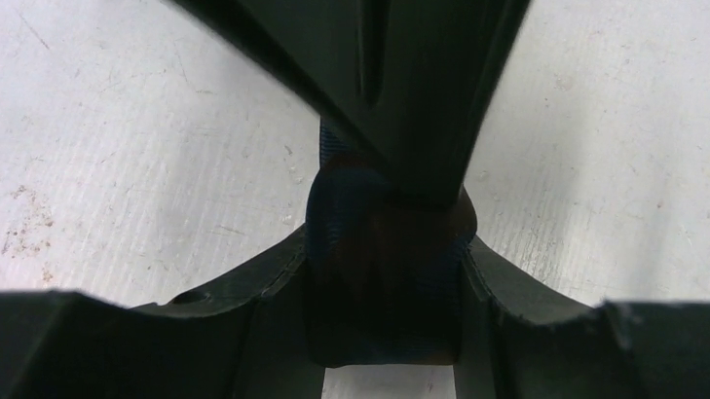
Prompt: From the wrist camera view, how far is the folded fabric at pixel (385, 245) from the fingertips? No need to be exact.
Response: About 0.04 metres straight-line.

